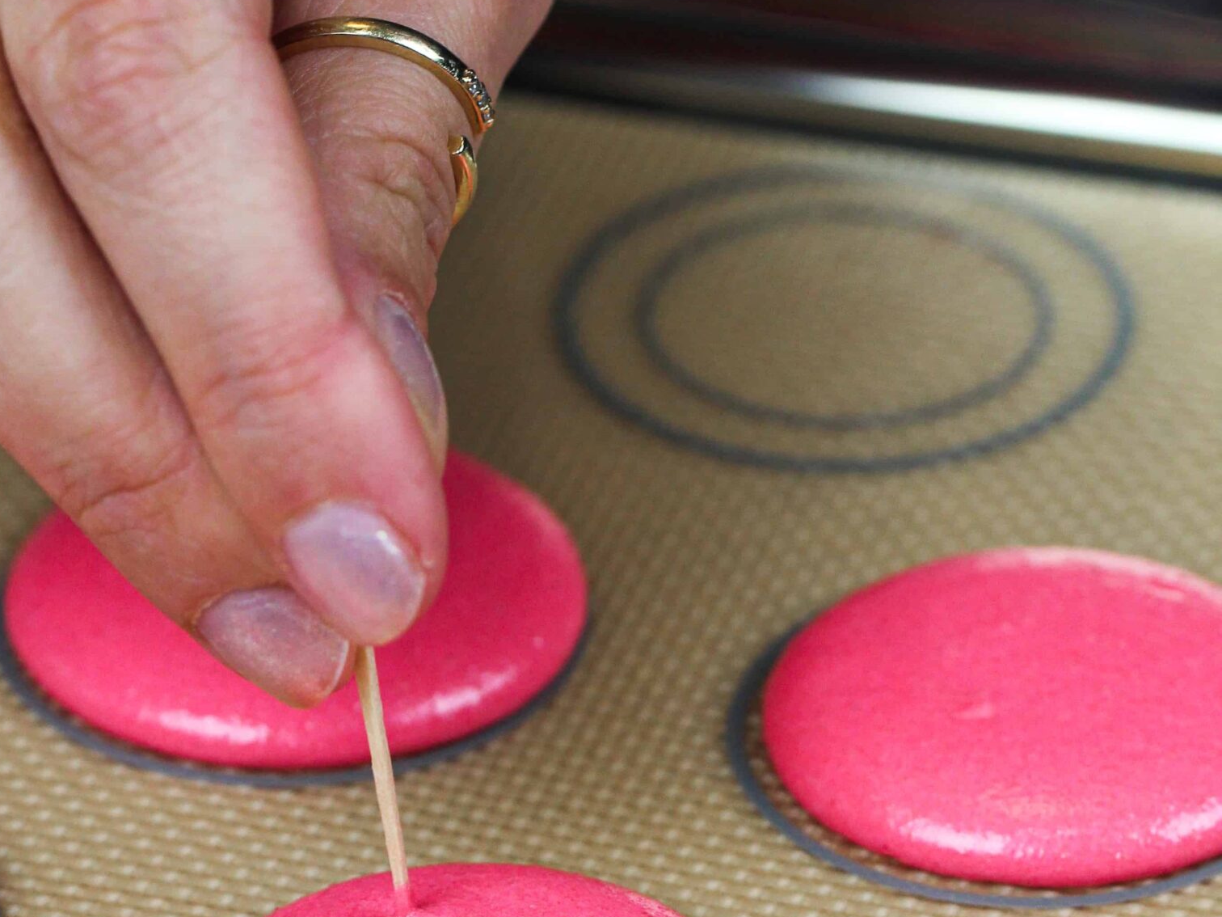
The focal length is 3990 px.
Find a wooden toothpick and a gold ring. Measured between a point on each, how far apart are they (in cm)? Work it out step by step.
Wooden toothpick: pixel (383, 771), depth ≈ 28.2 cm
Gold ring: pixel (427, 61), depth ≈ 28.5 cm
Gap in the image plane ≈ 5.1 cm
Depth gap = 28.5 − 28.2 = 0.3 cm
Straight-line distance = √(gap in the image plane² + depth gap²) = √(5.1² + 0.3²) = 5.1 cm
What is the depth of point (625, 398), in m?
0.354
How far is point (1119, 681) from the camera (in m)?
0.309
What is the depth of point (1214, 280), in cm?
36.2
